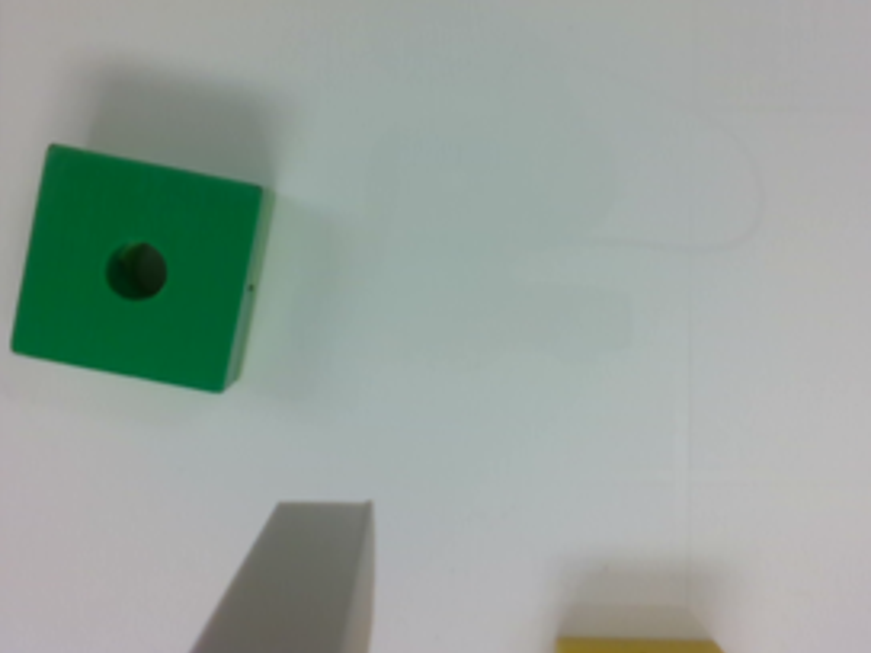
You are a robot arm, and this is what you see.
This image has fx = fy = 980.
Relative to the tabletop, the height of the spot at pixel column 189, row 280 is 2.8 centimeters.
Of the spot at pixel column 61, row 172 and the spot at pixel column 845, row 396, the spot at pixel column 61, row 172 is higher.
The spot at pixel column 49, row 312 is 2.9 centimeters above the tabletop.
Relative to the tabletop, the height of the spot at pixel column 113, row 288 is 2.7 centimeters.
